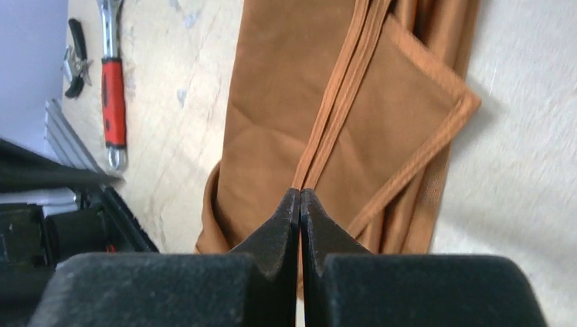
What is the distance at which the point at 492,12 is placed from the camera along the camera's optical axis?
145mm

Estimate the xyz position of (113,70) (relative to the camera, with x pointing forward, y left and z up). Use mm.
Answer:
(397, 203, 108)

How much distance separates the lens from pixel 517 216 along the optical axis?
0.482 feet

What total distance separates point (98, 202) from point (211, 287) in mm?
497

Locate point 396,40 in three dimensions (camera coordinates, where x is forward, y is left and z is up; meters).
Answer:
(0.164, -0.054, 0.061)

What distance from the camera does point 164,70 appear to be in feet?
1.118

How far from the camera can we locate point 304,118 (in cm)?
21.6

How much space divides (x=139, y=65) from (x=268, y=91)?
220 mm

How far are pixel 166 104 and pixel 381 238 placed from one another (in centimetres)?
25.6

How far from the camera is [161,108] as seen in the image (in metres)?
0.351

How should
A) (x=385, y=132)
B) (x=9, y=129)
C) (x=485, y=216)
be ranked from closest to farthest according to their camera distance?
(x=485, y=216) → (x=385, y=132) → (x=9, y=129)

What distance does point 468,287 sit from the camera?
0.102 feet

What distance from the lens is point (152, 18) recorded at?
346mm

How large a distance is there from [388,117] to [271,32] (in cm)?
9.1

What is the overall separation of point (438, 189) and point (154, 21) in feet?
1.040

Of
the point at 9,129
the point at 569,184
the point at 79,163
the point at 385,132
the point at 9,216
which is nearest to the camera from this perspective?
the point at 569,184

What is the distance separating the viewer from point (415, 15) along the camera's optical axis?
16.2 cm

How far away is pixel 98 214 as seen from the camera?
44.1 centimetres

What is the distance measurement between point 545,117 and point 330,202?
0.119 meters

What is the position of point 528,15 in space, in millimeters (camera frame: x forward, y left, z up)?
(136, -102, 63)

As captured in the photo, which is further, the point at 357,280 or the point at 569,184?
the point at 569,184

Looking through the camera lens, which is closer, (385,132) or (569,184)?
(569,184)

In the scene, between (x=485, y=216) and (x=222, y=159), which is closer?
(x=485, y=216)
